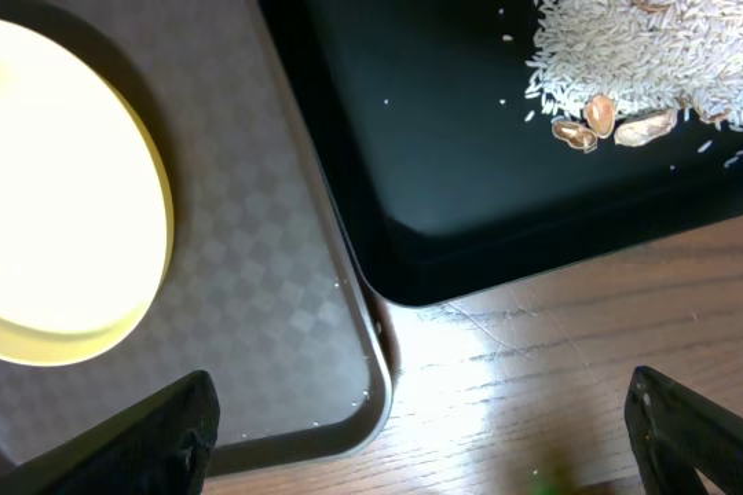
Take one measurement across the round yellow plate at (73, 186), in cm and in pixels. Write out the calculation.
True size ≈ 17.7 cm
Edges: (74, 55), (74, 362)
Apparent size = 362 - 55 = 307 px
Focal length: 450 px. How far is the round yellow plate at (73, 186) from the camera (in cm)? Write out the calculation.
Distance from the camera = focal length * true size / apparent size = 450 * 17.7 / 307 = 25.9 cm
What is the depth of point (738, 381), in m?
0.237
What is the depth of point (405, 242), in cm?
23.6
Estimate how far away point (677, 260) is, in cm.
22.5
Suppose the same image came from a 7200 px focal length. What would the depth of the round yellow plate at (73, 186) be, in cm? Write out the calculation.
Distance from the camera = focal length * true size / apparent size = 7200 * 17.7 / 307 = 415.1 cm
